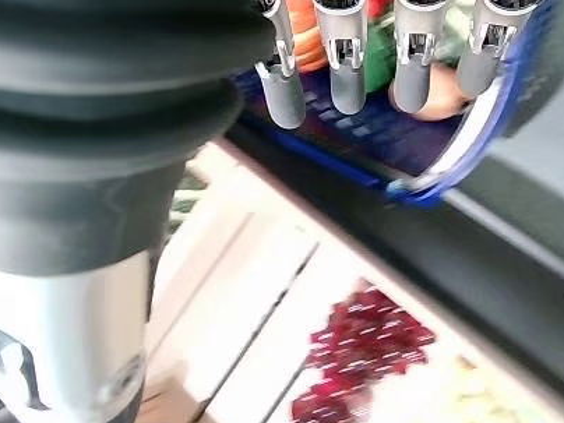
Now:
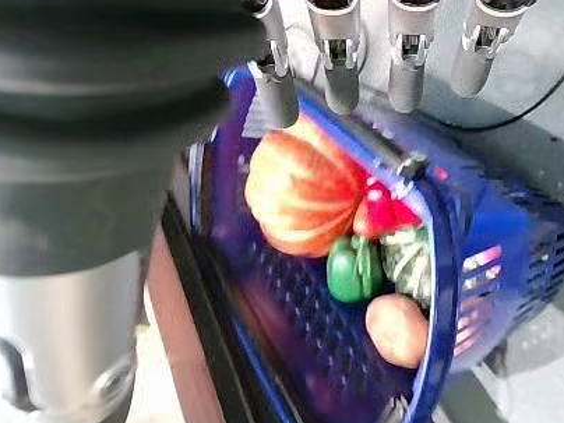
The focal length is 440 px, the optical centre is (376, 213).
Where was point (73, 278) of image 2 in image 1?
on the gripper
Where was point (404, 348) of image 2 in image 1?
[444, 102]
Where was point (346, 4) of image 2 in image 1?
on the gripper
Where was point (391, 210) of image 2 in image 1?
out of view
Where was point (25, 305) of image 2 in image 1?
on the gripper
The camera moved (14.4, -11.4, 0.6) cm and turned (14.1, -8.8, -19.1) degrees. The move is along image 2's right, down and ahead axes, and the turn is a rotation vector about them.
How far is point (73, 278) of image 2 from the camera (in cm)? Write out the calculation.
In image 1: it moves with the camera, so can't triangulate
Depth ≈ 6.3 cm
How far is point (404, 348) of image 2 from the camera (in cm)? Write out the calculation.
In image 1: (444, 102)
Lens distortion: small
With the camera's turn undone = (444, 102) rotated by (-14.1, 8.8, 19.1) degrees = (528, 249)
Parallax in x = 528 - 404 = 124 px
Pixels from centre = 528 - 376 = 152 px
Depth = (focal length × move right - pixels from centre × move ahead) / parallax = (440 × 14.4 - 152 × 0.6) / 124 = (6336 - 91.2) / 124 = 6244.8 / 124 = 50.4 cm
